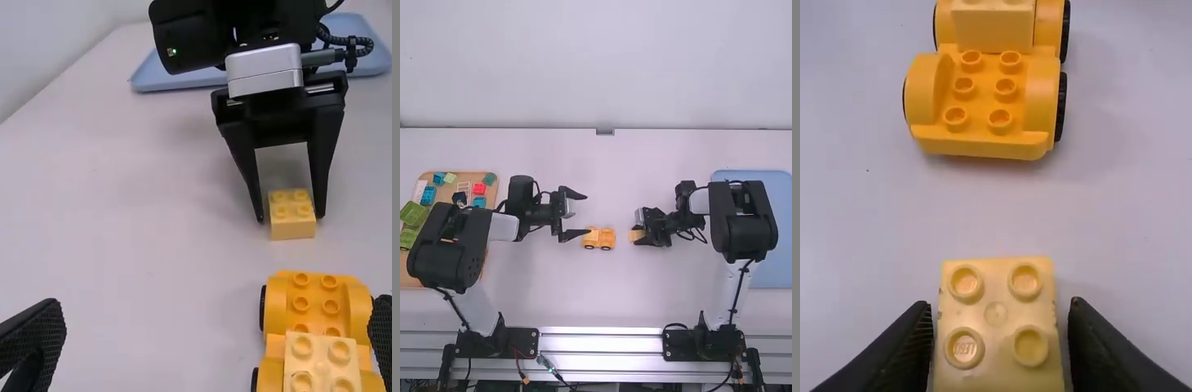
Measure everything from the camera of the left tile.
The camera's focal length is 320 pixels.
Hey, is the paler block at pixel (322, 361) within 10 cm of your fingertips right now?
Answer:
Yes.
